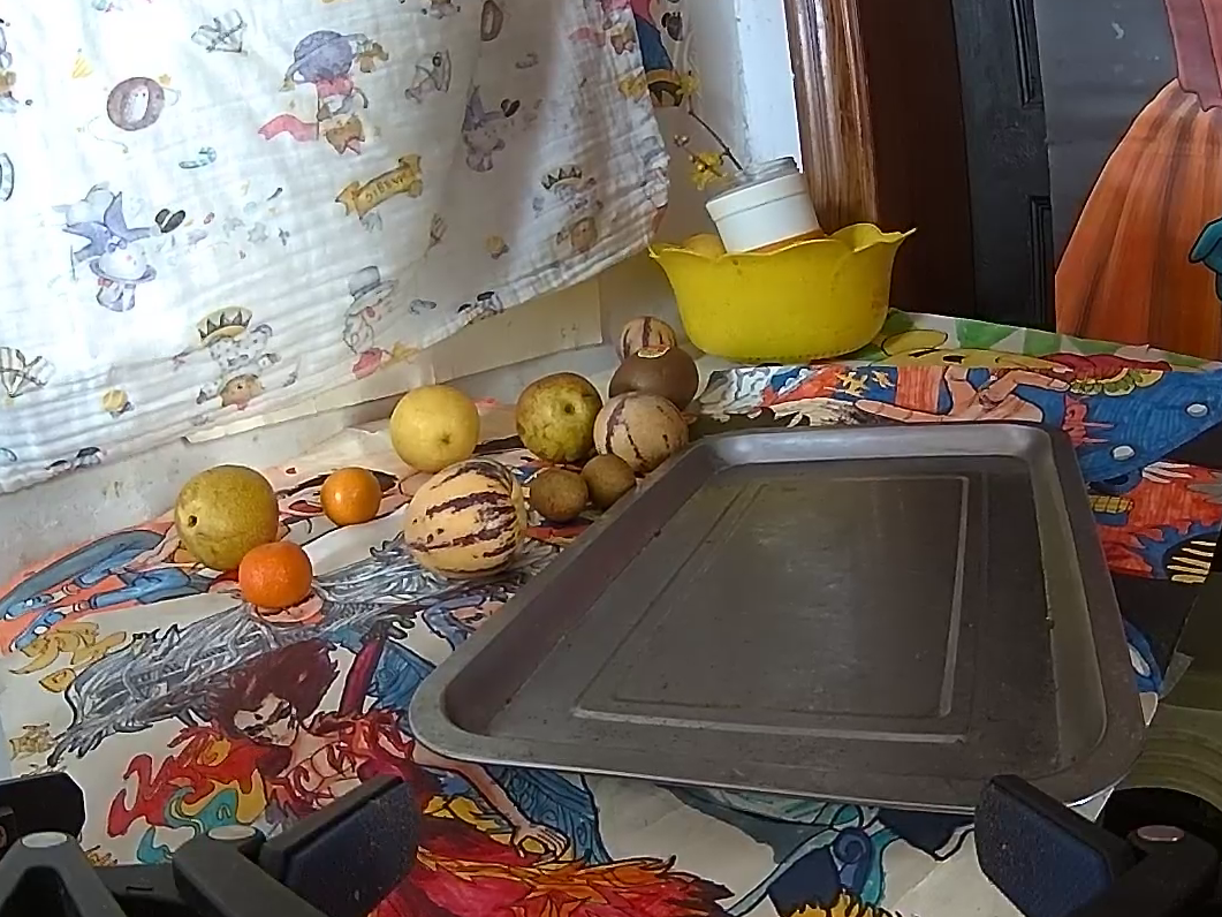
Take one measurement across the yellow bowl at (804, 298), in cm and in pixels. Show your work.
Physical size ~ 16.8 cm
Opposite edges: (679, 303), (889, 289)
Size in the image = sqrt((889 - 679)**2 + (303 - 289)**2) = 210 px
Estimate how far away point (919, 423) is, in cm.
44.8
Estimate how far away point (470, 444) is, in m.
0.505
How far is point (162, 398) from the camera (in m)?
0.421
